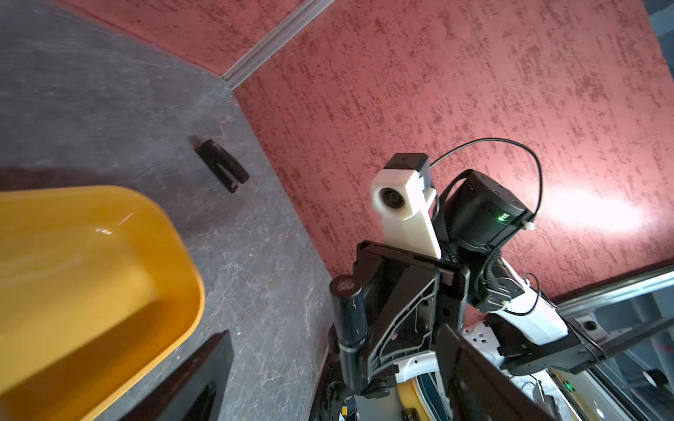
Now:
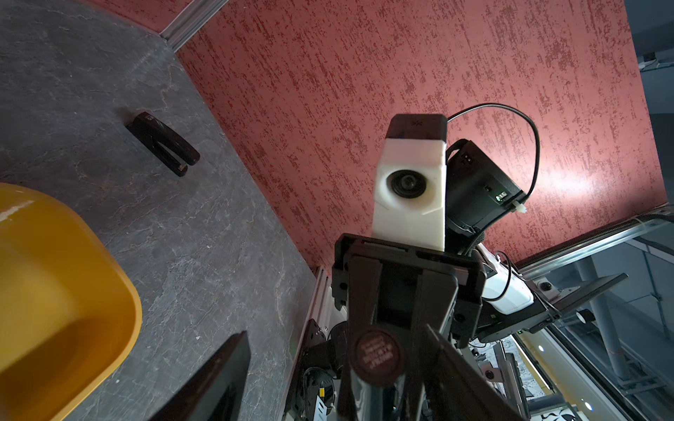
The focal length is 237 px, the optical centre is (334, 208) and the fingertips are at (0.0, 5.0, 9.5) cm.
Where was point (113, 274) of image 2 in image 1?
[186, 267]
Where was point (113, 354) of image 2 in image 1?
[180, 332]
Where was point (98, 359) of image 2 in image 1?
[168, 335]
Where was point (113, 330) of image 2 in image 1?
[181, 312]
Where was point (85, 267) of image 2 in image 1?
[167, 258]
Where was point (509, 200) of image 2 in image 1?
[516, 220]
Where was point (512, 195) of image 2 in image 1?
[517, 216]
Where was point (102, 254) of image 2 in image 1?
[181, 249]
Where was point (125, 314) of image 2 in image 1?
[192, 299]
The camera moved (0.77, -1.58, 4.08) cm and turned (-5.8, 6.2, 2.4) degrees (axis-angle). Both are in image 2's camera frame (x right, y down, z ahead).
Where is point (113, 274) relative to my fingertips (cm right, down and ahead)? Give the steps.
Same point in image 1: (186, 267)
Lens distortion: small
With the camera's turn undone = (186, 267) rotated by (5.8, -6.2, -2.4) degrees = (154, 253)
Shift in x = 154 - 113 = 41 px
Pixels from centre = 154 - 334 = -180 px
Depth = (focal length * move right - pixels from centre * move ahead) / shift = (237 * 0.77 - (-180) * 4.08) / 41 = (182.49 - (-734.4)) / 41 = 916.89 / 41 = 22.4 cm
Right of the camera: about -21.0 cm
Down from the camera: about 5.8 cm
From the fingertips = (right, down, depth) - fingertips = (-21.0, 5.8, 22.4) - (0.0, 5.0, 9.5) = (-21.0, 0.8, 12.9) cm
Between the fingers? no
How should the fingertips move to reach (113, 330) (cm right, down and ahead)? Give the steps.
Same point in image 1: (181, 312)
Lens distortion: small
With the camera's turn undone = (181, 312) rotated by (5.8, -6.2, -2.4) degrees = (154, 298)
Shift in x = 154 - 113 = 41 px
Pixels from centre = 154 - 334 = -180 px
Depth = (focal length * move right - pixels from centre * move ahead) / shift = (237 * 0.77 - (-180) * 4.08) / 41 = (182.49 - (-734.4)) / 41 = 916.89 / 41 = 22.4 cm
Right of the camera: about -21.0 cm
Down from the camera: about 10.8 cm
From the fingertips = (right, down, depth) - fingertips = (-21.0, 10.8, 22.4) - (0.0, 5.0, 9.5) = (-21.0, 5.8, 12.9) cm
Between the fingers? no
